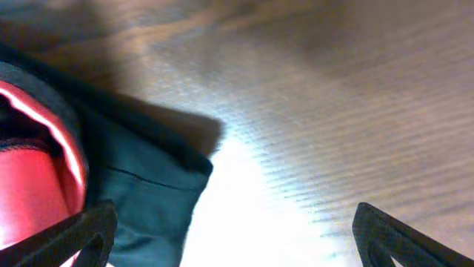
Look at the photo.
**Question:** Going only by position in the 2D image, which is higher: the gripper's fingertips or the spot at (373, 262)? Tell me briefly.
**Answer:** The gripper's fingertips are higher in the 2D image.

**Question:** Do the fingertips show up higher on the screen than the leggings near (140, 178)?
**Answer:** No.

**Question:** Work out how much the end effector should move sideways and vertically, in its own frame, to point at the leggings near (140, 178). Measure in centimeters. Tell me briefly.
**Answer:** Move 6.2 centimeters to the left and 2.1 centimeters down.

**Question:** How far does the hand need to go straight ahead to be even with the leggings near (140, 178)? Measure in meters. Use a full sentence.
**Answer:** Only counting the approach direction, the leggings near (140, 178) is forward of the fingertip plane by 0.058 meters.

